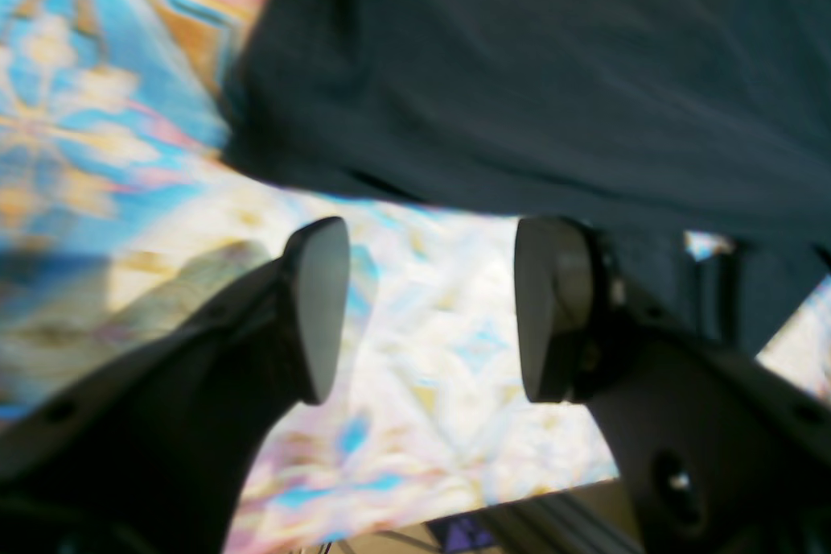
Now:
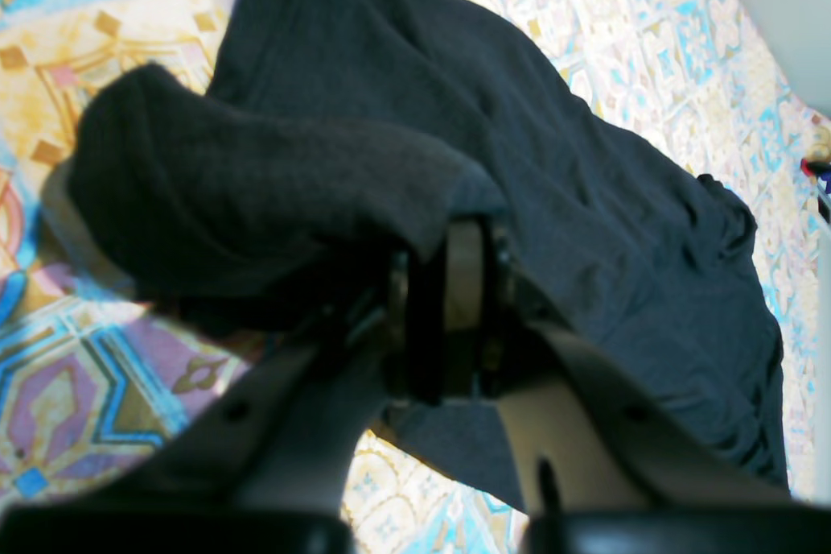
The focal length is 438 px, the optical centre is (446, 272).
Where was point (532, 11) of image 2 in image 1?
out of view
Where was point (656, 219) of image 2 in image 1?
out of view
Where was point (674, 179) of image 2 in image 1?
out of view
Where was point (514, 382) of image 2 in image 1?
on the gripper
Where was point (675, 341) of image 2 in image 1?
[802, 53]
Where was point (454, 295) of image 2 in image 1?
moved
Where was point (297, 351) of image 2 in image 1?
on the gripper
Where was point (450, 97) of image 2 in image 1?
out of view
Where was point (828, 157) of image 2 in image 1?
out of view
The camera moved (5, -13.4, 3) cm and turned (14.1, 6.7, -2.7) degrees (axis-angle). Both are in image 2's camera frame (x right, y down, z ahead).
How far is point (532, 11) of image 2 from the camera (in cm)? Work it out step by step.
In image 1: out of view, so can't triangulate
Depth ≈ 30.8 cm
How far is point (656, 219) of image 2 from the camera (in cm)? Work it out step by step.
In image 1: out of view, so can't triangulate
Depth ≈ 36.0 cm
